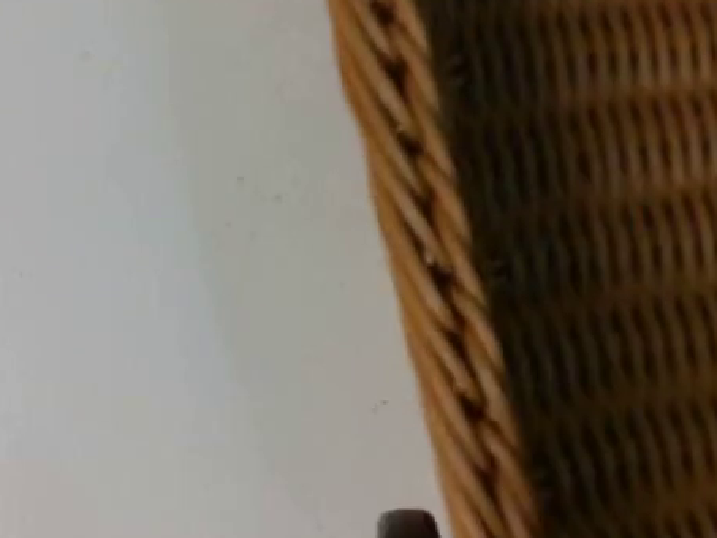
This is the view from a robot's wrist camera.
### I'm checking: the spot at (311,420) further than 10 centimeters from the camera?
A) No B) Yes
B) Yes

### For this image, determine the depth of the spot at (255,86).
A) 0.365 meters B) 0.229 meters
B) 0.229 meters

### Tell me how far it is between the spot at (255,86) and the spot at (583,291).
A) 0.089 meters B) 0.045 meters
A) 0.089 meters

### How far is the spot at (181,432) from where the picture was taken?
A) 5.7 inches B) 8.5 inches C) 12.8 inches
B) 8.5 inches

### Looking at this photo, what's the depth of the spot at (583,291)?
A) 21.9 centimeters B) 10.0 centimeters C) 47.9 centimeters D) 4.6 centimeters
A) 21.9 centimeters

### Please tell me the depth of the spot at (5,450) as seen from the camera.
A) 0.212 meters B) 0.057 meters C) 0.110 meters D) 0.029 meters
A) 0.212 meters

